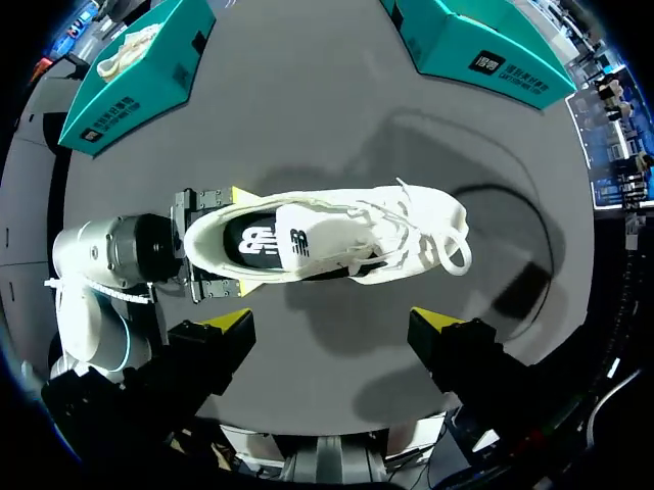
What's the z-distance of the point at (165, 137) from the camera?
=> 0.266 m or so.
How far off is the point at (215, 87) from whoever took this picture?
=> 0.265 m.
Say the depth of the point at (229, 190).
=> It's roughly 0.218 m from the lens.
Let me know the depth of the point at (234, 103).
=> Close to 0.265 m.
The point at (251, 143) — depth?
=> It's about 0.265 m away.
